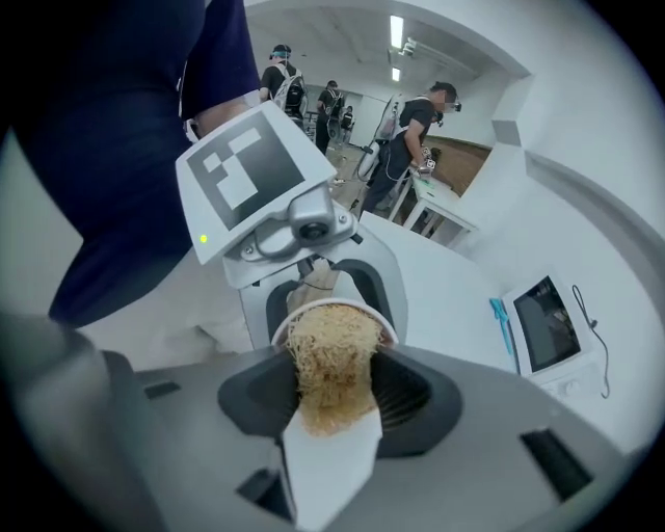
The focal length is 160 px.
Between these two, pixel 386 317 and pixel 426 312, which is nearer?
pixel 386 317

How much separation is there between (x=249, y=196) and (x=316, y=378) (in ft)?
0.389

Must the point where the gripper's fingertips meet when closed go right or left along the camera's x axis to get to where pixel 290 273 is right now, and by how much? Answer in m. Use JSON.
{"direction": "left", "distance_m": 0.031}

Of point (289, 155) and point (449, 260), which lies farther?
point (449, 260)

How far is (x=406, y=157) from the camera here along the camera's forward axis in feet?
3.700

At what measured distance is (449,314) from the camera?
346 millimetres

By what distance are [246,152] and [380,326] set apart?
0.146 metres

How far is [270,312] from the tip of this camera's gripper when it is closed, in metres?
0.054

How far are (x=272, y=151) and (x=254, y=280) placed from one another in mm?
97

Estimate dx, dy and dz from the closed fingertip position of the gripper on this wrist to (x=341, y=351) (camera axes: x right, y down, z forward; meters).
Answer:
(0.009, -0.009, -0.034)

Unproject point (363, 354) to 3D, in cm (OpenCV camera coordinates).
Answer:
(1.3, 4.7, 7.4)

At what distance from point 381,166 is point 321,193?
146.2cm

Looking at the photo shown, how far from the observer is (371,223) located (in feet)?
1.699

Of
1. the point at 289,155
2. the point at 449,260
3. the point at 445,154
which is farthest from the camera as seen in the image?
the point at 445,154

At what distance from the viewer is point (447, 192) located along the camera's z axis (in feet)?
4.186

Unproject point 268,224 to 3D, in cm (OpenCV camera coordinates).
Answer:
(-5.2, -3.0, 11.1)

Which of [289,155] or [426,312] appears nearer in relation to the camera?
[289,155]

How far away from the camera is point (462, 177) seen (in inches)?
62.72

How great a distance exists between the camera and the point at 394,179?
50.13 inches

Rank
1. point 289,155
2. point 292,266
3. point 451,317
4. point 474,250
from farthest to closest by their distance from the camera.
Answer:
point 474,250 > point 451,317 > point 292,266 > point 289,155

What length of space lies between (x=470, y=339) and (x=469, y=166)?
2303mm

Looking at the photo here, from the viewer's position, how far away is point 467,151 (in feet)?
4.955

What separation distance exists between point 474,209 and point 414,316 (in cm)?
142.1

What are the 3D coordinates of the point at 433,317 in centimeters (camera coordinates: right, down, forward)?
(23.0, 12.7, 33.0)

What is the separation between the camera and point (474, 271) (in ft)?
1.674

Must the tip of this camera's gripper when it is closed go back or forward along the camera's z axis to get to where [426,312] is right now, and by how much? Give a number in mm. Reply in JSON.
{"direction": "forward", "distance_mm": 228}

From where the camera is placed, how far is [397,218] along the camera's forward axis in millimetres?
2204
